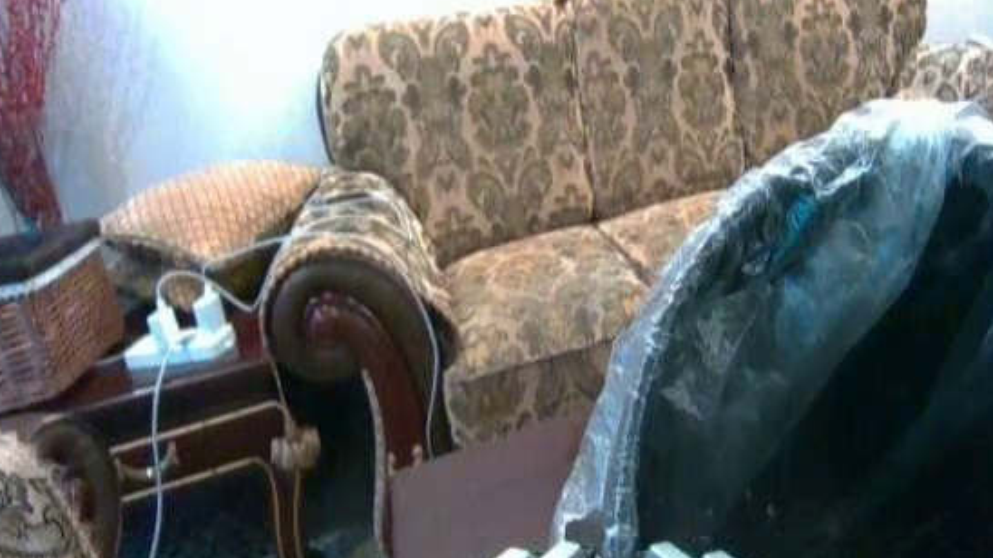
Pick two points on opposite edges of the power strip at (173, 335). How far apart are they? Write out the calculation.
Physical size ~ 23.0 cm
Edge pixels: (123, 353), (224, 318)
Apparent size = sqrt((224 - 123)**2 + (353 - 318)**2) = 107 px
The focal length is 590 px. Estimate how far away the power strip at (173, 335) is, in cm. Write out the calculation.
Distance = focal length * physical size / apparent size = 590 * 23.0 / 107 = 126.8 cm
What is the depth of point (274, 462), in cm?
129.2
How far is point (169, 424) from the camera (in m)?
1.283
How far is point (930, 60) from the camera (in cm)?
200.5
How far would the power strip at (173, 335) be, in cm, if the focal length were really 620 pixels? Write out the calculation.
Distance = focal length * physical size / apparent size = 620 * 23.0 / 107 = 133.3 cm
